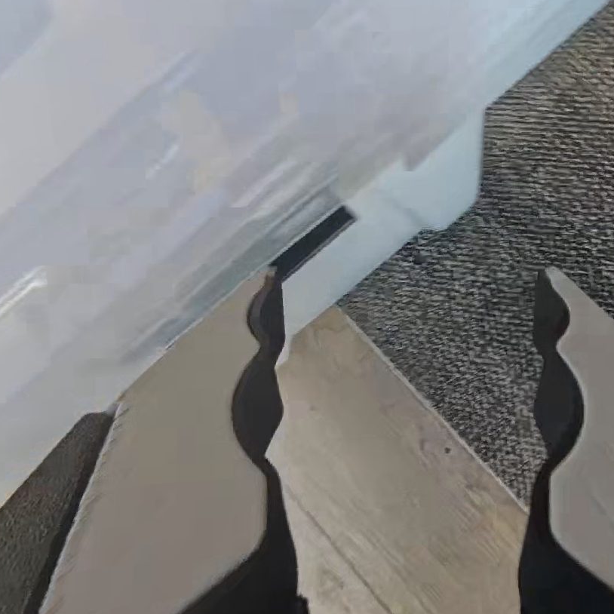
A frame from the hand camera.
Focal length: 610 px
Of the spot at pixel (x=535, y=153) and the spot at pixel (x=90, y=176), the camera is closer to the spot at pixel (x=90, y=176).
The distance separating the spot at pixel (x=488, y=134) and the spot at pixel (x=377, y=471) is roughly 362 mm.
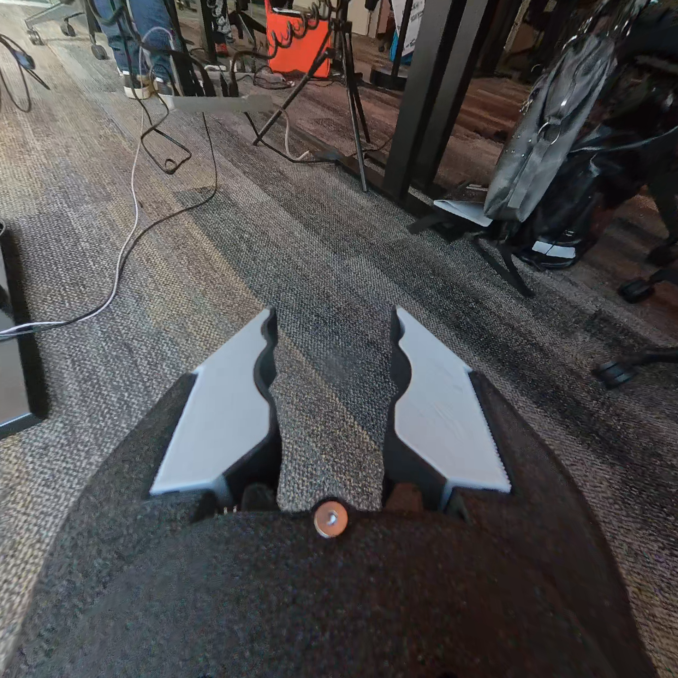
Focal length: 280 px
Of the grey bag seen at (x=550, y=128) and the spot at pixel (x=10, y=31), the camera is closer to the grey bag seen at (x=550, y=128).
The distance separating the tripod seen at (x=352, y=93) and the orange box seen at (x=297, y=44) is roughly 1509 mm.
